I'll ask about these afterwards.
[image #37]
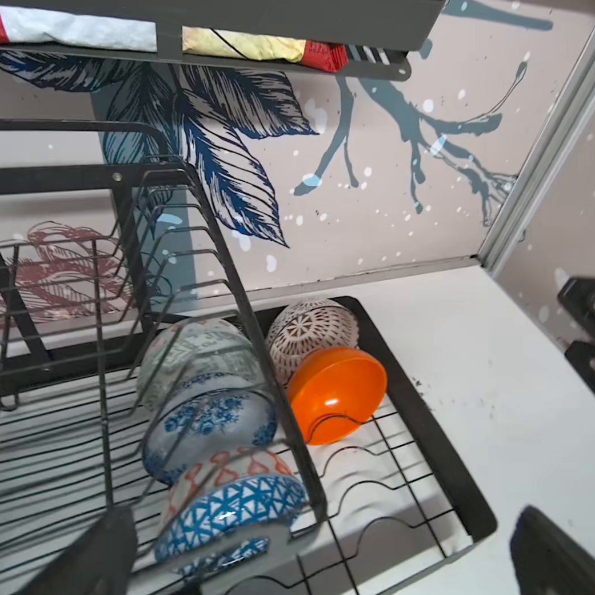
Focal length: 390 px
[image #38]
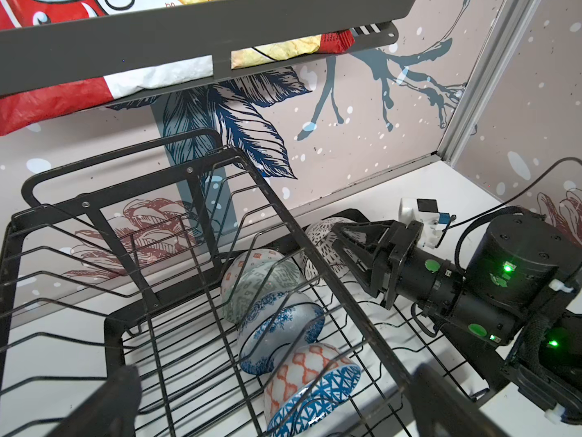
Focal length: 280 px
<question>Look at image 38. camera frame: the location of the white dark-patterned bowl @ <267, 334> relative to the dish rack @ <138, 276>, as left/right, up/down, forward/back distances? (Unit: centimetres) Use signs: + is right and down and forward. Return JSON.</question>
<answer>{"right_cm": 15.7, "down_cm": 5.8, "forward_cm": -2.1}</answer>
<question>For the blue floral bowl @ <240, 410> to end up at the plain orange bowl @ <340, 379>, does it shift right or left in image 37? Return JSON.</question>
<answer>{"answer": "right"}</answer>
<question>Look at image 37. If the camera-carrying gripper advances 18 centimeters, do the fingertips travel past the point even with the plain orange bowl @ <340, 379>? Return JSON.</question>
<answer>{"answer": false}</answer>
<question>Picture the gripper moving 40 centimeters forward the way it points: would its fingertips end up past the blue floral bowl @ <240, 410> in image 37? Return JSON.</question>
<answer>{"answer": true}</answer>
